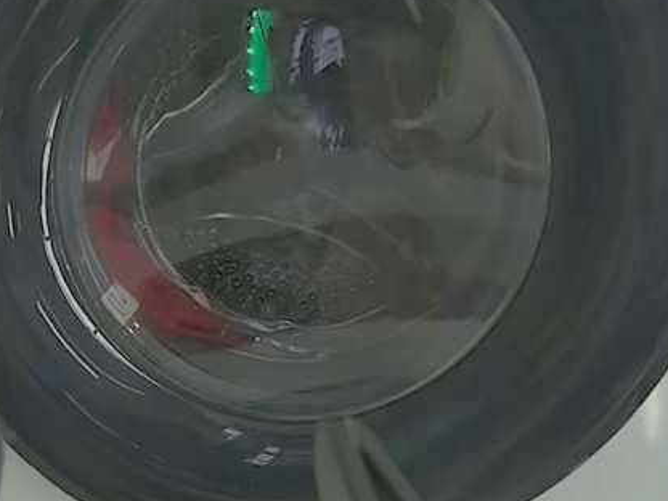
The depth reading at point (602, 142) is 0.47m.
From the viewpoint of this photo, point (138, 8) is 0.48m away.
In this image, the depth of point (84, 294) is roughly 0.51m.
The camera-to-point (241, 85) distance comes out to 0.52m.
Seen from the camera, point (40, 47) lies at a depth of 0.46m.
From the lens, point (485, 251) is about 0.52m away.
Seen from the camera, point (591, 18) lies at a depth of 0.46m.
